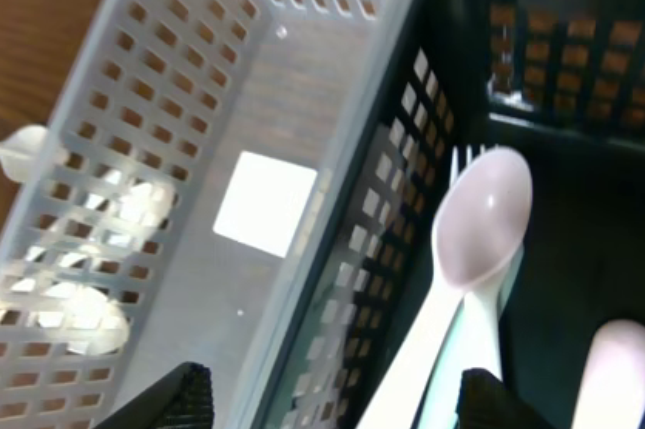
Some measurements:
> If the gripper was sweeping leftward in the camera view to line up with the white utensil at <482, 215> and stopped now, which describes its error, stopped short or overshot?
overshot
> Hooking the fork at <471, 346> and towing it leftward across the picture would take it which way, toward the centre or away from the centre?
toward the centre
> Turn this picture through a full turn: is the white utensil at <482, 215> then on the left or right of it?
right
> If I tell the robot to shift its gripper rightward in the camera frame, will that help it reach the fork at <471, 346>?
yes
